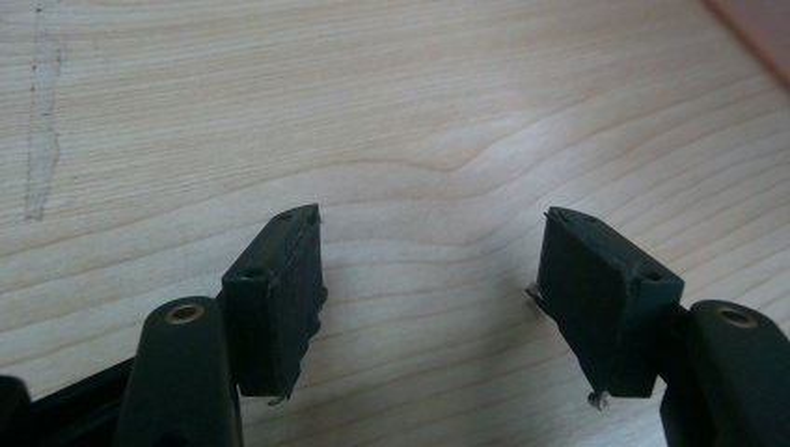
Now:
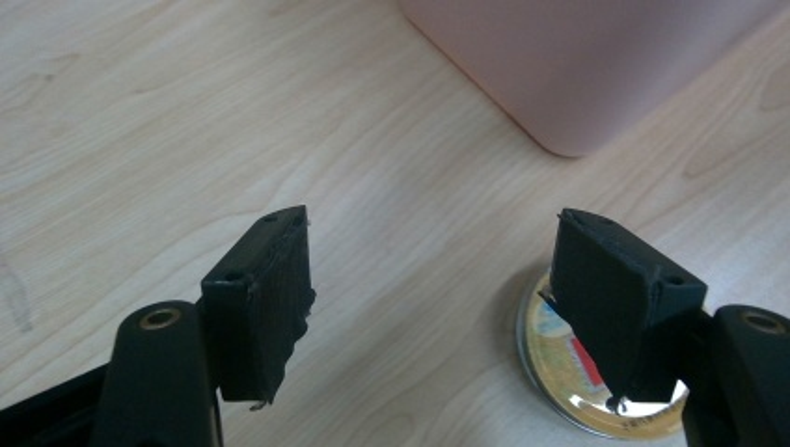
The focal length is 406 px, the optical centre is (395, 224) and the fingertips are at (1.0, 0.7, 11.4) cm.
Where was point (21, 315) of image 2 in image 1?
[36, 193]
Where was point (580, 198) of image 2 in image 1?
out of view
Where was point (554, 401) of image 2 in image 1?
out of view
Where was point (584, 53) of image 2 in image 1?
out of view
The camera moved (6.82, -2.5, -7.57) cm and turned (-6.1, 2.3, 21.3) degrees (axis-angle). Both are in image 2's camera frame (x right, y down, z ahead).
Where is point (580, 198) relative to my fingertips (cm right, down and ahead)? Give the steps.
Same point in image 1: out of view, so can't triangulate
Depth by eye ≈ 19.3 cm
Right of the camera = (x - centre x) · depth / focal length = (580 - 395) · 19.3 / 406 = 8.8 cm
Down from the camera = (y - centre y) · depth / focal length = (198 - 224) · 19.3 / 406 = -1.2 cm
From the fingertips = (right, down, depth) - fingertips = (8.8, -1.2, 19.3) - (1.0, 0.7, 11.4) = (7.8, -1.9, 7.9) cm
Between the fingers? no
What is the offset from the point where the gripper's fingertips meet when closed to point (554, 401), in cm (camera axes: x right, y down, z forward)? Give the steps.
Same point in image 1: out of view, so can't triangulate
Depth by eye ≈ 14.5 cm
Right of the camera = (x - centre x) · depth / focal length = (554 - 395) · 14.5 / 406 = 5.7 cm
Down from the camera = (y - centre y) · depth / focal length = (401 - 224) · 14.5 / 406 = 6.3 cm
From the fingertips = (right, down, depth) - fingertips = (5.7, 6.3, 14.5) - (1.0, 0.7, 11.4) = (4.7, 5.6, 3.1) cm
Between the fingers? no
